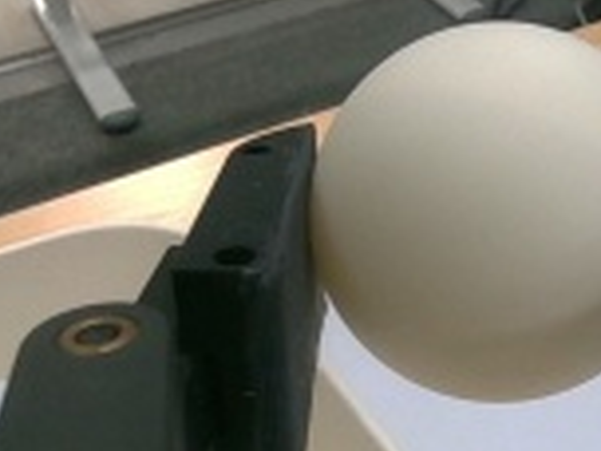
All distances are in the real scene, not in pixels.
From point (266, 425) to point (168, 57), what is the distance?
179.3 cm

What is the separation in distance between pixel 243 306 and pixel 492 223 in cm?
2.9

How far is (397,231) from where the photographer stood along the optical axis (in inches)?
3.66

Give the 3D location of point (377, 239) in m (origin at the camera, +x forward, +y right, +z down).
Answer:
(0.094, 0.009, 0.002)

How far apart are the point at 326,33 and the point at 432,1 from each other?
0.27m

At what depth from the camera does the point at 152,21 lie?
1.92 m

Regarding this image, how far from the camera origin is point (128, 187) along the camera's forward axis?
47.5 cm

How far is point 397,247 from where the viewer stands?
0.305ft

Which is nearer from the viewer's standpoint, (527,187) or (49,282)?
(527,187)

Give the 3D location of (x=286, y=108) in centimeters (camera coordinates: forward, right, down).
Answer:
(167.1, -1.9, -22.0)

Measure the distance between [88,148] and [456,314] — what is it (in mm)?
1555

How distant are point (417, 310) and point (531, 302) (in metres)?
0.01

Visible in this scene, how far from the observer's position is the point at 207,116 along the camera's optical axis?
5.447 ft

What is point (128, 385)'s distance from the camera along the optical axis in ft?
0.23

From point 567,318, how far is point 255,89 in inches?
65.47

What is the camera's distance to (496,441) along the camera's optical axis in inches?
12.54

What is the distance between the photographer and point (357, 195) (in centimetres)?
9.6

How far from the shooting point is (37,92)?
67.99 inches

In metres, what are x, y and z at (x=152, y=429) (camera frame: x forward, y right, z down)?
(0.064, -0.011, 0.015)
